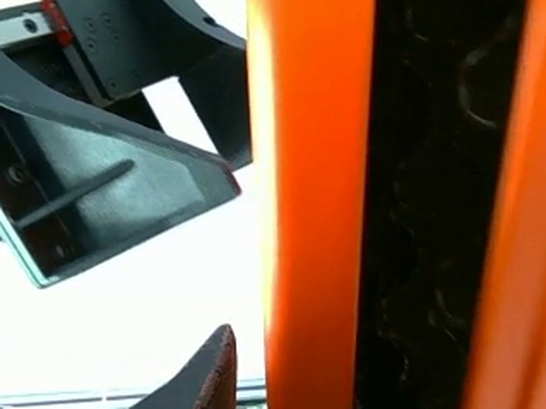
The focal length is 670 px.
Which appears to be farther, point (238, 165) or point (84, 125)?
point (238, 165)

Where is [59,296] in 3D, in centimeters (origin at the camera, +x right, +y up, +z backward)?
(-28.1, -12.2, -88.2)

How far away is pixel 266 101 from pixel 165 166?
0.128 metres

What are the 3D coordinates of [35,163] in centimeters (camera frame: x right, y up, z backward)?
(-8.0, 1.4, -23.0)

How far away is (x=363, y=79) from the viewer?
0.077 m

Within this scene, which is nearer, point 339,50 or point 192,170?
point 339,50

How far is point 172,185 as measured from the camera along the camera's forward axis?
0.671 feet

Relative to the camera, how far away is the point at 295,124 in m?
0.079

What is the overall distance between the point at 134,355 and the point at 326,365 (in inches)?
35.73

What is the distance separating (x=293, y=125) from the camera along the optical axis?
0.259 ft

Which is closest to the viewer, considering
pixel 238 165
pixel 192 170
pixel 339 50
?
pixel 339 50

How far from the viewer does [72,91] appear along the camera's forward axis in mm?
286

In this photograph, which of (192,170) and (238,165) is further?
(238,165)

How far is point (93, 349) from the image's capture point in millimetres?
940

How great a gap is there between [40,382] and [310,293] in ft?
3.184

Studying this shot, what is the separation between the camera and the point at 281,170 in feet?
0.267

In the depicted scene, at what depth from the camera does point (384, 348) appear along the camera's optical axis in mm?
109

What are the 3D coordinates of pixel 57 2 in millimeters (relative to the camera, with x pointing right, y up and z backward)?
(-87, 81, -279)

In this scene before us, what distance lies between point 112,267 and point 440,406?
79.2 cm

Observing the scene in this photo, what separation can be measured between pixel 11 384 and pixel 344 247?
3.237 ft

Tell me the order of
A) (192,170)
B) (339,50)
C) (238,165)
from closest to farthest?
(339,50), (192,170), (238,165)

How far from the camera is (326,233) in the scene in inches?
3.32

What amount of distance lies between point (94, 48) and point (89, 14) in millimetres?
15
